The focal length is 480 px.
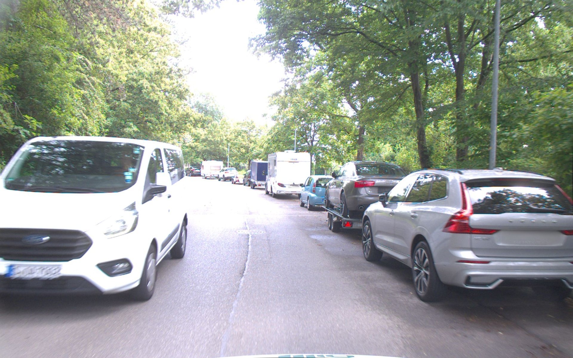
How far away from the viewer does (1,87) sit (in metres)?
12.3

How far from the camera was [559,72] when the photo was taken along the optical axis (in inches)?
471

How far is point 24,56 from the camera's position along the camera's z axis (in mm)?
14890

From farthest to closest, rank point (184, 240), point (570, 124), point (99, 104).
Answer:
point (99, 104) > point (184, 240) > point (570, 124)

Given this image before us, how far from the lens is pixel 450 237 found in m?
5.65

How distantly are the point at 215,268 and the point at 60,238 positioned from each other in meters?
2.99

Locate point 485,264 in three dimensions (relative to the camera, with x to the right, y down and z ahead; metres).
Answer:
(2.17, 0.94, 5.38)

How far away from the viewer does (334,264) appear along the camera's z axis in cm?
843

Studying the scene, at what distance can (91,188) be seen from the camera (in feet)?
19.7

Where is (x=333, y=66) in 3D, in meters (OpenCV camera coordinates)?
(1.64, -4.08, 18.80)

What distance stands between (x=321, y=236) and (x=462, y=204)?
6.92 m

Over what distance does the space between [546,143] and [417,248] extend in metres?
3.01

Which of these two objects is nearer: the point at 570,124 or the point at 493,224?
the point at 493,224

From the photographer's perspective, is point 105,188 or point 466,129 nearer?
point 105,188

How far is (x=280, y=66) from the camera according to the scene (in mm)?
17069

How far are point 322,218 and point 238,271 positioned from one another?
32.4 feet

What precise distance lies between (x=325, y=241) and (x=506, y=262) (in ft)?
20.6

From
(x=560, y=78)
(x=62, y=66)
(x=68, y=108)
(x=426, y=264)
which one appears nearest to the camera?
(x=426, y=264)

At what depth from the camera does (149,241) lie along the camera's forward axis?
5938 millimetres

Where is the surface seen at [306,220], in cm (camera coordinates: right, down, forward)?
(52, 146, 1663)

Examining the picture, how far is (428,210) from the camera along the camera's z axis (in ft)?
20.6

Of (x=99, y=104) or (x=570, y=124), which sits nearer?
(x=570, y=124)

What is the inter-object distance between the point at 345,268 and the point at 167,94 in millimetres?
19418
